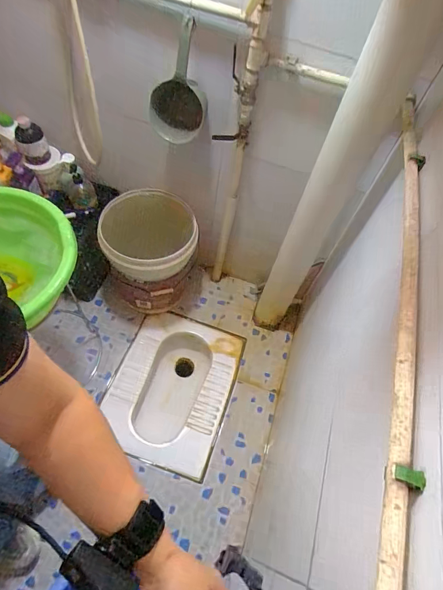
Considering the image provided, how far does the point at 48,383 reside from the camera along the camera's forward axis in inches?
13.07

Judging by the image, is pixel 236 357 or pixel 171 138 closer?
pixel 171 138

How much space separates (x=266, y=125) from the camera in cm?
101.1

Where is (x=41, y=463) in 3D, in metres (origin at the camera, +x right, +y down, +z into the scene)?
(-0.169, 0.158, 0.329)

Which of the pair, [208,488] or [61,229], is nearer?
[61,229]

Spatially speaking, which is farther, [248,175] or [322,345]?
[322,345]

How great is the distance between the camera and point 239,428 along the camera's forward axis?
1.193 m

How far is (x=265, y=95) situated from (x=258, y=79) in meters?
0.079

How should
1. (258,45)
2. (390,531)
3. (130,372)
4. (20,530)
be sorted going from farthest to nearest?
1. (130,372)
2. (20,530)
3. (258,45)
4. (390,531)

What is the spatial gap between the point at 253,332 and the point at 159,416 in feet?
1.555

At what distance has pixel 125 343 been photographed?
1341 millimetres

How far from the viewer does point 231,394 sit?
1.274m

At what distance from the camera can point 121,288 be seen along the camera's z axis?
1.344 metres

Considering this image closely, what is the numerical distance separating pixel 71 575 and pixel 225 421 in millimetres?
915

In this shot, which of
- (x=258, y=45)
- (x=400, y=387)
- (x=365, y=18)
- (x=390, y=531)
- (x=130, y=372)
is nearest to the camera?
(x=390, y=531)

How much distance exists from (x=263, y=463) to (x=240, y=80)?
1.124m

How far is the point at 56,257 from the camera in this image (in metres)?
0.816

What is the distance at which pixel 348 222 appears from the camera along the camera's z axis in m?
1.193

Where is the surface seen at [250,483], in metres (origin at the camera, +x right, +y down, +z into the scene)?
(0.091, 0.589, 1.096)

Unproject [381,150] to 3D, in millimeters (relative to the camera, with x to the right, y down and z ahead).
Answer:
(418, -377, 914)

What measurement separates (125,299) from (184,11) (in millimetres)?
916

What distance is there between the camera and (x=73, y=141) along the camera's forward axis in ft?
3.705

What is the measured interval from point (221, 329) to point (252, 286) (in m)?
0.231
